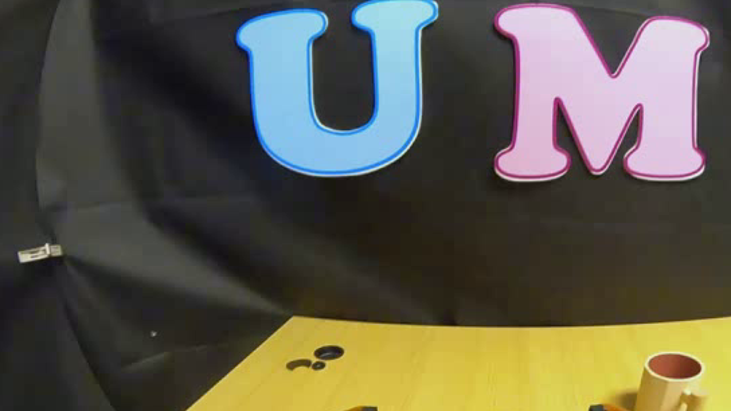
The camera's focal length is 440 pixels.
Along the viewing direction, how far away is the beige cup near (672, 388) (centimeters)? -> Approx. 35.3 centimeters.
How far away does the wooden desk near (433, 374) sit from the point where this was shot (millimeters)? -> Approx. 615 millimeters.
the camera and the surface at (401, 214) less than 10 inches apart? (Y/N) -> N.
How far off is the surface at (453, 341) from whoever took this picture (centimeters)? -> Approx. 72.1 centimeters.
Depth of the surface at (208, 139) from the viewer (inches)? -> Approx. 30.1 inches.
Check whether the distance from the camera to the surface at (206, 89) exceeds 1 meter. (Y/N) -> N.
